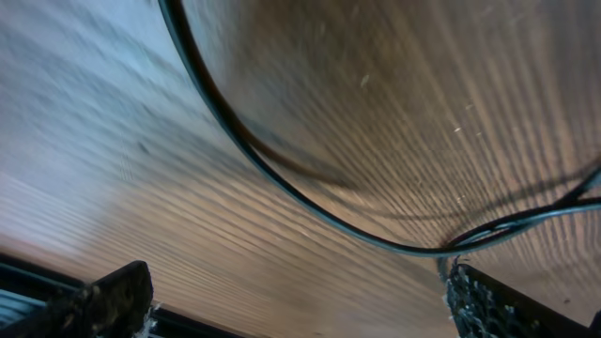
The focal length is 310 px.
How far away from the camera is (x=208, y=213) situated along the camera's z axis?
15.5cm

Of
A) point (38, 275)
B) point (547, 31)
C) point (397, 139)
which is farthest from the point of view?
point (38, 275)

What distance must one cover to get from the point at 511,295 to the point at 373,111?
0.223 feet

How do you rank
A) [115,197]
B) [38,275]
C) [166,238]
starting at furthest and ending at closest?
[38,275] → [166,238] → [115,197]

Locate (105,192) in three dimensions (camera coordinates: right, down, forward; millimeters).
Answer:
(-94, 11, 145)

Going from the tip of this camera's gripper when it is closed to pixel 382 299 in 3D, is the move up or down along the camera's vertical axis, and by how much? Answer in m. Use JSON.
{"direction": "down", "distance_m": 0.061}

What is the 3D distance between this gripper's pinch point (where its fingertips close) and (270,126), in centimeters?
5.5

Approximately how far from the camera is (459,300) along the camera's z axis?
0.090 metres

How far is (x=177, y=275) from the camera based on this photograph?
204mm

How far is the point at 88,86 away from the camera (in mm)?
106

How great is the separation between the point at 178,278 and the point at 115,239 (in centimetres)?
5.3

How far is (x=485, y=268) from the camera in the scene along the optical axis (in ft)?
0.620

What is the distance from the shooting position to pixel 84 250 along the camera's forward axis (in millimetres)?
184

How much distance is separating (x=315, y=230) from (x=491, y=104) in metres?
0.099

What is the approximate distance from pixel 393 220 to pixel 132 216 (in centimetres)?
13.5

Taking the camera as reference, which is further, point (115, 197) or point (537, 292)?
point (537, 292)

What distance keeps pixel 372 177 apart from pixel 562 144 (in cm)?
7.4

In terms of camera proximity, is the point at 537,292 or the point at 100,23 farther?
the point at 537,292

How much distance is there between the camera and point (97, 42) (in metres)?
0.095

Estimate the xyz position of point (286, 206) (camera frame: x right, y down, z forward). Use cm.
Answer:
(-0.7, 1.8, 14.9)

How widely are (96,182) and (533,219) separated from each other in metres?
0.209

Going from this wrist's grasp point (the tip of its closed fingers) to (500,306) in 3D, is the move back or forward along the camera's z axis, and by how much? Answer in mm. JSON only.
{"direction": "back", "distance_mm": 23}

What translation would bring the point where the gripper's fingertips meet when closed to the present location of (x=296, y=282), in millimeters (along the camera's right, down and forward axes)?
(-3, 43, 112)

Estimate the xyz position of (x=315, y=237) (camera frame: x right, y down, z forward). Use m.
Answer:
(0.008, 0.037, 0.167)

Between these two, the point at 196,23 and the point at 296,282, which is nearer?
the point at 196,23

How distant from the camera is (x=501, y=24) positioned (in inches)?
3.45

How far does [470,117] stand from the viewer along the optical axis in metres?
0.111
